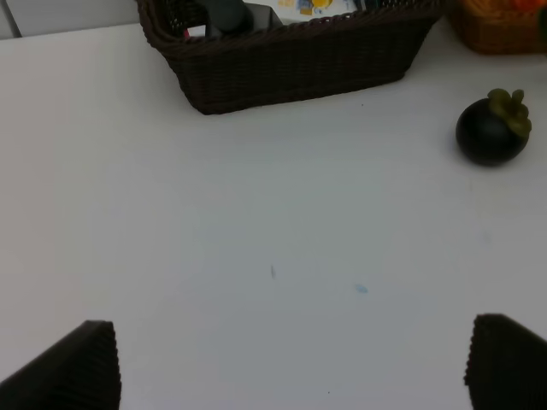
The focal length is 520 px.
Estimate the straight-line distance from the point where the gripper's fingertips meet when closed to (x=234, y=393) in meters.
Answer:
0.264

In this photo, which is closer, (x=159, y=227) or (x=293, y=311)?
(x=293, y=311)

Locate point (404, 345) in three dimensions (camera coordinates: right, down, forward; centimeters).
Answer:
(9.4, 10.2, 38.7)

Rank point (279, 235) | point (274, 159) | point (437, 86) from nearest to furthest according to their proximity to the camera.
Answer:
1. point (279, 235)
2. point (274, 159)
3. point (437, 86)

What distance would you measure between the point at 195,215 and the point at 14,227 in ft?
0.502

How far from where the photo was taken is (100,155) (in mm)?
498

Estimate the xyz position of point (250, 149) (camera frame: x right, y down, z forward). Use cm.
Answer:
(-2.7, -5.8, 50.4)

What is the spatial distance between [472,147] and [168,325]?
0.308m

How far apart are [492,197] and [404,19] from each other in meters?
0.178

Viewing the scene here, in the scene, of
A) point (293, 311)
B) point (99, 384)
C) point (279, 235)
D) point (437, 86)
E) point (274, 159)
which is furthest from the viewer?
point (437, 86)

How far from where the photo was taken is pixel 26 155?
496 mm

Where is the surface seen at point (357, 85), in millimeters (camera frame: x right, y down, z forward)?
(83, -128, 544)

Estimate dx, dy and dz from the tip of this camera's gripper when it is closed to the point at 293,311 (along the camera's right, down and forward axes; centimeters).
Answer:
(0.8, 5.0, 27.9)

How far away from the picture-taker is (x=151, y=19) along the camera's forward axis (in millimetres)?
477

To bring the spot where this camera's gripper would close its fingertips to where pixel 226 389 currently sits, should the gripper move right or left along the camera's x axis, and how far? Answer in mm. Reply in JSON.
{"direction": "left", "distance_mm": 40}

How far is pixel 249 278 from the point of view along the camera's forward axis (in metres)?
0.420

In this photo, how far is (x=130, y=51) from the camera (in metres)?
0.590

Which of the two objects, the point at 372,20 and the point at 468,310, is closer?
the point at 468,310

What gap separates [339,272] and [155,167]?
0.200 m

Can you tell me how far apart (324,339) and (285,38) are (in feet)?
0.836

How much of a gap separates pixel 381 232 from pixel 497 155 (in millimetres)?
128

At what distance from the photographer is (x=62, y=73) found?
56.6 cm

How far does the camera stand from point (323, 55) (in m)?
0.491

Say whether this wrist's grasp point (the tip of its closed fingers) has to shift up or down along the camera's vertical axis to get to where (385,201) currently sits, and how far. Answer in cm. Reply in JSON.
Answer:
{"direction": "up", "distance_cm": 3.7}

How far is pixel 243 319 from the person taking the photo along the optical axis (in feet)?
1.307

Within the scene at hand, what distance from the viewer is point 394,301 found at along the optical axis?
408 mm

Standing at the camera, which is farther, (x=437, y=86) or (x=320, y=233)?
(x=437, y=86)
